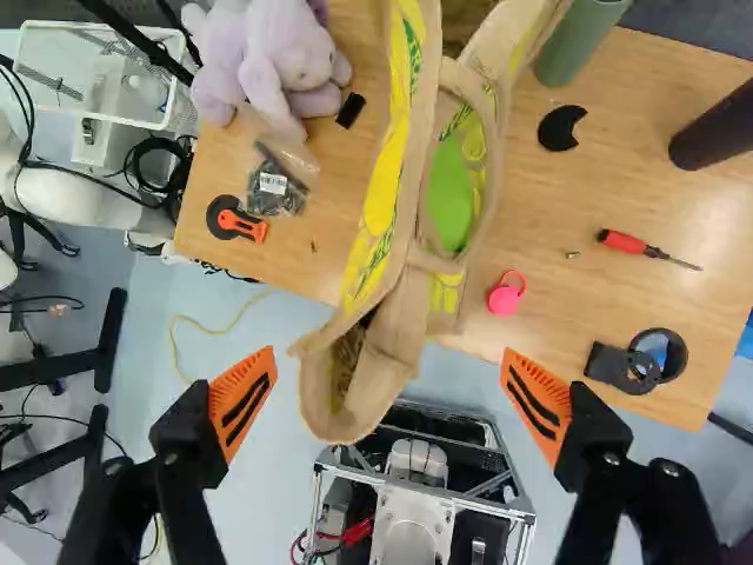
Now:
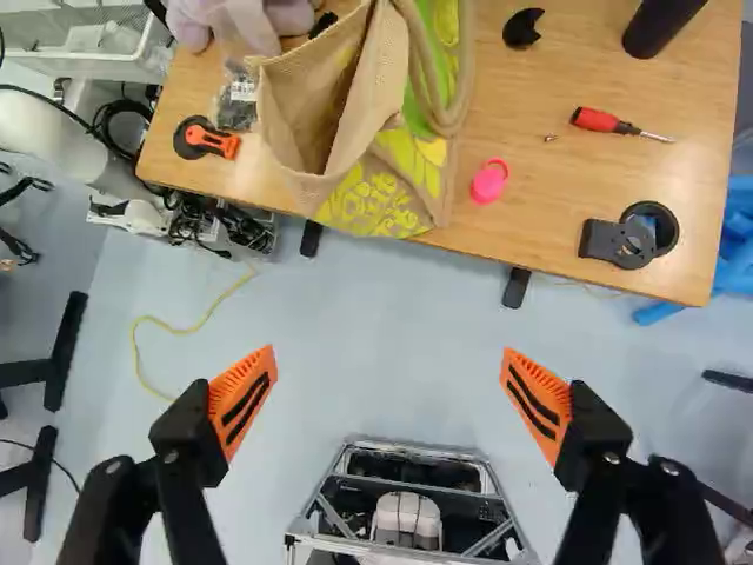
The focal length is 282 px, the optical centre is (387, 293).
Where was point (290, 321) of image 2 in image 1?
[310, 334]
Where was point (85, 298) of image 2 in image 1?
[124, 294]
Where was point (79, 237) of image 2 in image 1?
[116, 237]
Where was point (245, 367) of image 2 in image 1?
on the gripper
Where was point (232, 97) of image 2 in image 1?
[261, 187]
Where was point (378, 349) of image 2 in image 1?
hidden
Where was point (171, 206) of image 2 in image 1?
hidden
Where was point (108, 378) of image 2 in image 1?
[150, 369]
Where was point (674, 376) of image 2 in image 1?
hidden
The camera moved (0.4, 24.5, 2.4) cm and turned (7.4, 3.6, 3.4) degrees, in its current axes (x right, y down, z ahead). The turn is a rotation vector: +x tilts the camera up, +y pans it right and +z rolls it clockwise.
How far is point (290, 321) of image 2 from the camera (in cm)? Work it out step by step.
In image 1: (310, 334)
Lens distortion: small
Without the rotation = (310, 334) rotated by (-7.4, -3.6, -3.4) degrees = (292, 379)
Disparity in y = 379 − 321 = 58 px
Pixels from centre = 379 − 293 = 86 px
Depth = (focal length × move down − pixels from centre × move ahead) ÷ disparity = (282 × 24.5 − 86 × 2.4) ÷ 58 = (6909 − 206.4) ÷ 58 = 6702.6 ÷ 58 = 115.6 cm
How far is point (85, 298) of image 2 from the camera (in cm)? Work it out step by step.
In image 1: (124, 294)
Lens distortion: too large to triangulate
Estimated depth ≈ 127.4 cm
